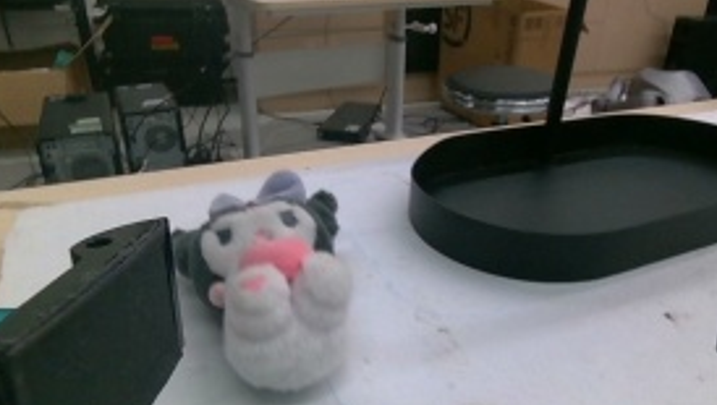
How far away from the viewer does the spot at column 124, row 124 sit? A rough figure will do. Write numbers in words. One hundred fifty-eight centimetres
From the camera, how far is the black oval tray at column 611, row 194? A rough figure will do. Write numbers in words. Thirty-nine centimetres
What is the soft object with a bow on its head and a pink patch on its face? It is a plush toy.
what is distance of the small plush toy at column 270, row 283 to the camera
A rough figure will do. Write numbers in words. Twenty centimetres
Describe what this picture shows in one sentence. A small grey and white plush toy lies on a white-covered table near a black oval tray, with electronic equipment and cardboard boxes in the background.
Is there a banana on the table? No, there is no banana on the table.
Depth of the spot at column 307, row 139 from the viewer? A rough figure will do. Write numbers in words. Two hundred thirty-five centimetres
